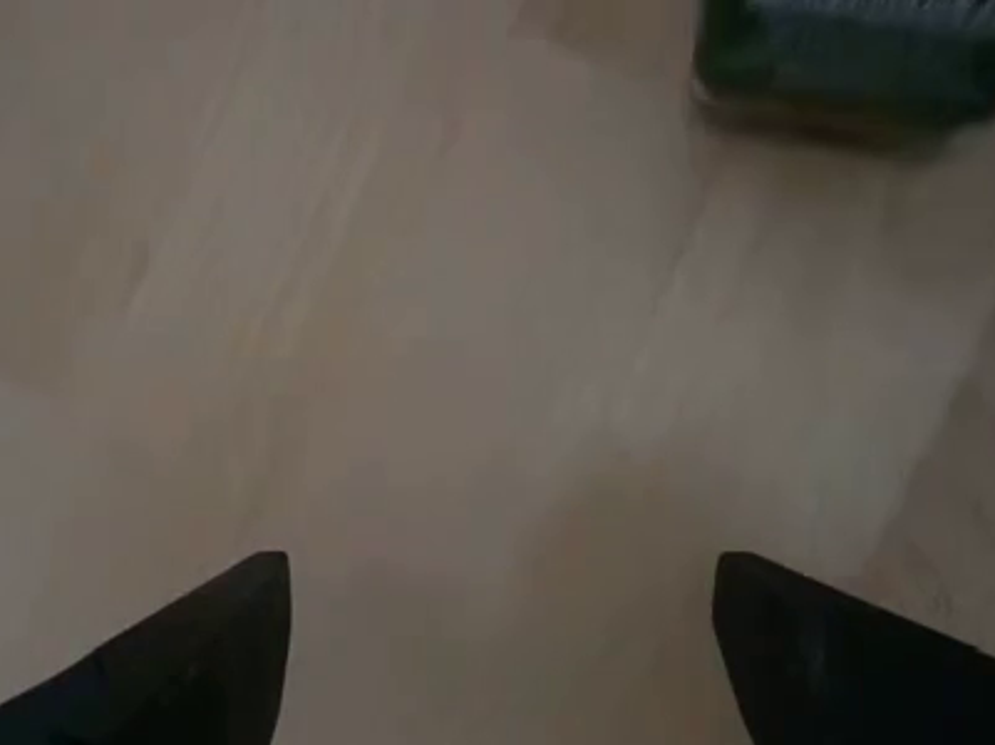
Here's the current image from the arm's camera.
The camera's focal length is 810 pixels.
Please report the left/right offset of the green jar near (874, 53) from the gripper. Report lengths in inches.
Something like 1.9 in to the right.
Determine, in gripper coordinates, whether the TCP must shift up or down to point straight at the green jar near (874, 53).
The gripper should go up.
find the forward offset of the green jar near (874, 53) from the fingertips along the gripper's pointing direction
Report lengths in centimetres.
About 1.9 cm along the axis.
